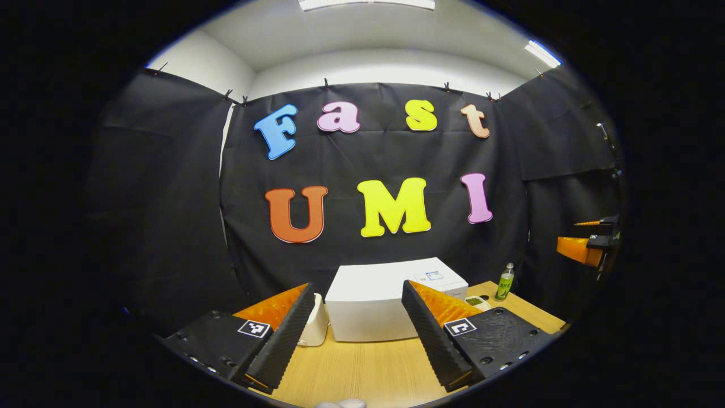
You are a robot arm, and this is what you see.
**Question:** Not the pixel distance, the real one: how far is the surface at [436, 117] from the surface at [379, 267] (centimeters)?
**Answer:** approx 97.3cm

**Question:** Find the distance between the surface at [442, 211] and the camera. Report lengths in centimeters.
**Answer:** It's roughly 86.0cm from the lens.

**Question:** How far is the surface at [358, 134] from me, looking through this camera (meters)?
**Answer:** I'd estimate 0.852m.

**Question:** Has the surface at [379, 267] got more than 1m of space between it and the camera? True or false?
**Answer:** False.

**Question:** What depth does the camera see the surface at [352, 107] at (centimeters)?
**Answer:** Somewhere near 86.2cm.

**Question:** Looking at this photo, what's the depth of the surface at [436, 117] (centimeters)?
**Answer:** About 88.7cm.

